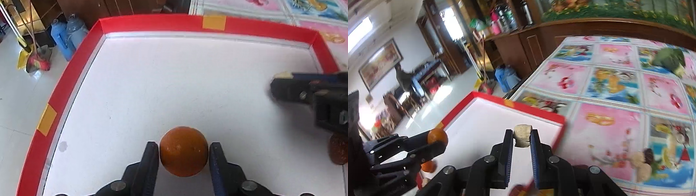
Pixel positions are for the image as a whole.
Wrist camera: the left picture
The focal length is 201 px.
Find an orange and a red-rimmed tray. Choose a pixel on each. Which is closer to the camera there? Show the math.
Orange: at (183, 151), depth ≈ 11.1 cm
Red-rimmed tray: at (153, 20), depth ≈ 21.1 cm
Comparison: 11.1 < 21.1
Closer to the camera: orange
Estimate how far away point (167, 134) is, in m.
0.120
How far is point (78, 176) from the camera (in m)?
0.134
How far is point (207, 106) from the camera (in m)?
0.167
